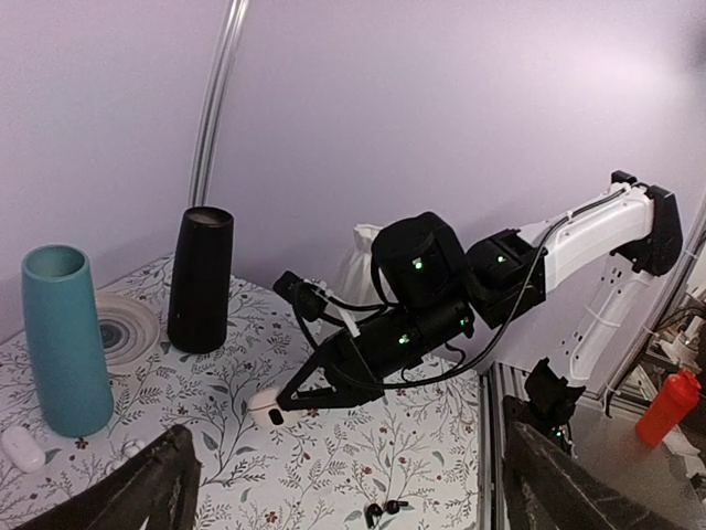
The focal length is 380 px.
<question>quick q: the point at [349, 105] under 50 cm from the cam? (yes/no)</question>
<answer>No.</answer>
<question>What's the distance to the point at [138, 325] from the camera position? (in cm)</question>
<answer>53.2 cm.</answer>
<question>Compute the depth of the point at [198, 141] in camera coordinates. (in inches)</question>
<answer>29.0 in.</answer>
